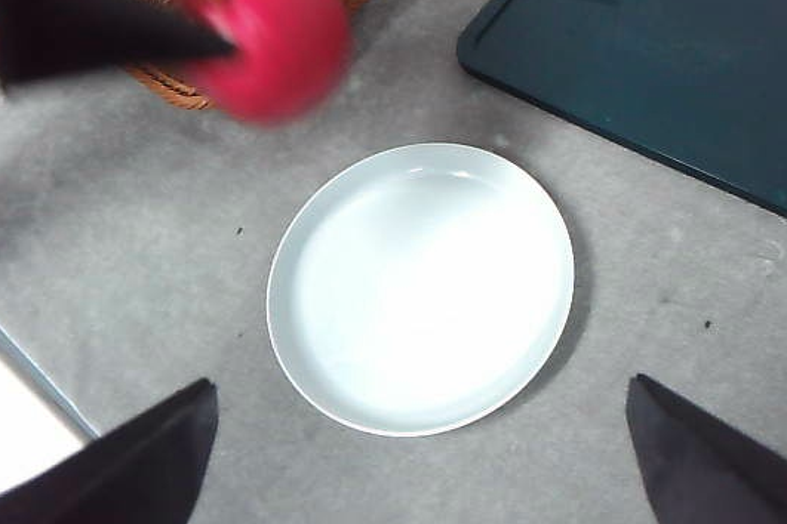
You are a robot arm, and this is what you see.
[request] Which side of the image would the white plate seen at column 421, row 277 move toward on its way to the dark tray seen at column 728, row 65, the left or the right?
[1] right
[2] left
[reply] 1
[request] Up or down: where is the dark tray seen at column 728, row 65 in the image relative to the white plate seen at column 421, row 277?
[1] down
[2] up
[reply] 2
